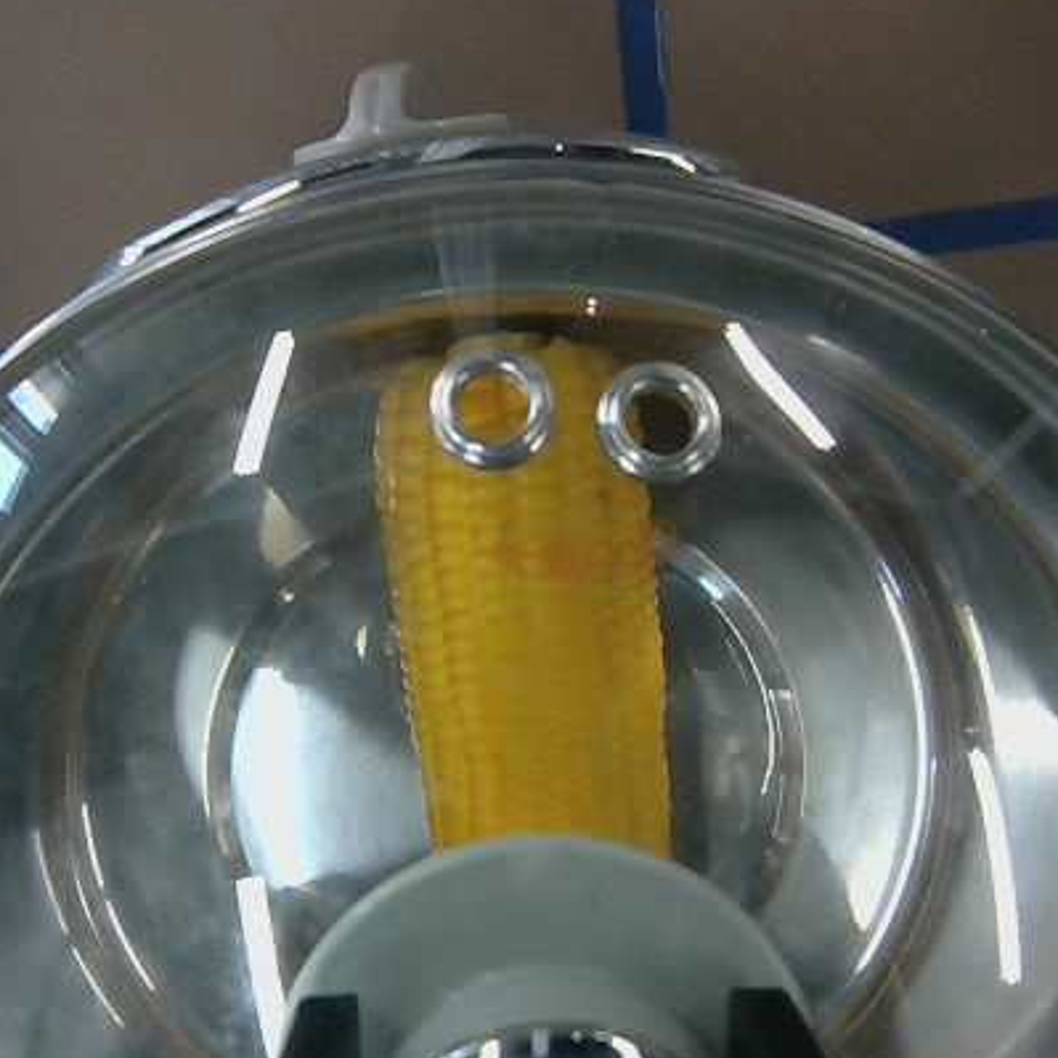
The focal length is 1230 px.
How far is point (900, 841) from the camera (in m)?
0.25
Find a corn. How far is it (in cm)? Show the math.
Pixel: (523, 571)
Edge pixels: (396, 618), (654, 586)
Apparent span = √((654 − 396)² + (618 − 586)²) = 260 px
Physical span ≈ 4.9 cm
Depth = focal length × physical span / apparent span = 1230 × 4.9 / 260 = 23.2 cm
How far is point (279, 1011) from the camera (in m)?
0.27
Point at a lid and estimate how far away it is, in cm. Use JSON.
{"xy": [462, 491], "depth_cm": 21.6}
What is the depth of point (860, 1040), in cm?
25.6
